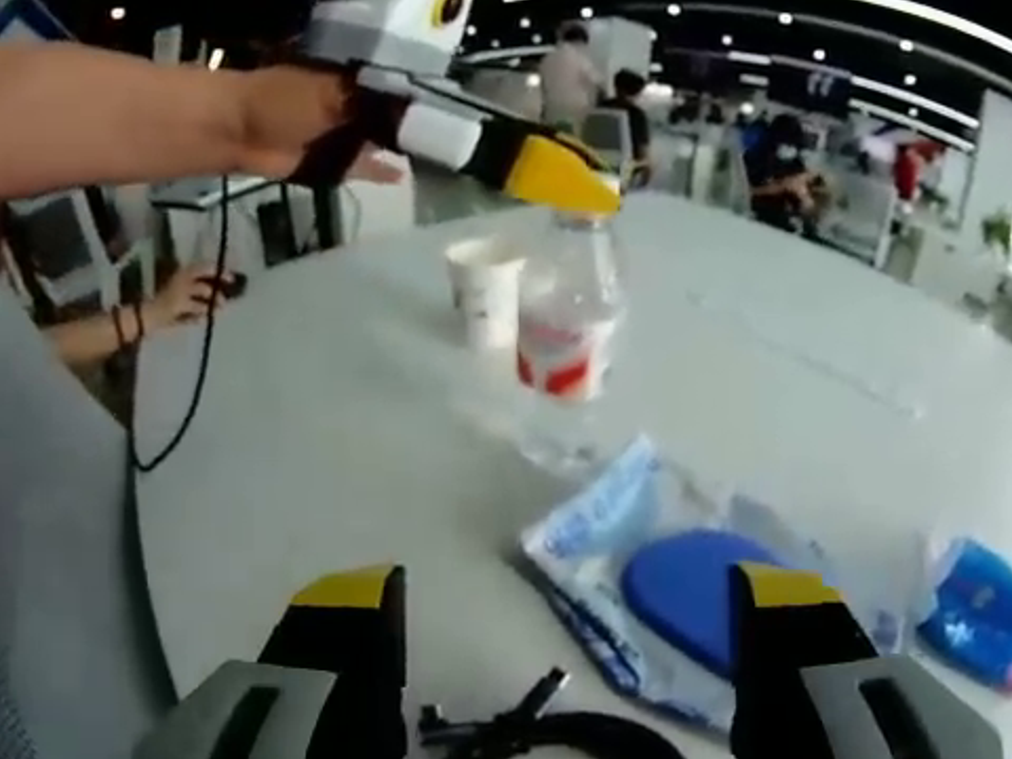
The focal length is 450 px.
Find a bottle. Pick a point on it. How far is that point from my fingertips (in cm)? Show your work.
Where the fingertips would meet: pixel (598, 558), depth: about 12.8 cm
Bottle: pixel (574, 300), depth: about 21.7 cm
Ahead = object depth - fingertip depth = 21.7 - 12.8 = 8.9 cm
Right of the fingertips: about -0.5 cm
Down from the fingertips: about -9.2 cm
Straight-line distance = sqrt(ahead^2 + right^2 + down^2) = sqrt(8.9^2 + (-0.5)^2 + (-9.2)^2) = 12.8 cm
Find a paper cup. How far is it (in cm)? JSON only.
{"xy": [490, 294], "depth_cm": 36.5}
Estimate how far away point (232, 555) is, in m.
0.192
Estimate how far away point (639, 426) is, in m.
0.321
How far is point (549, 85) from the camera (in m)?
2.842
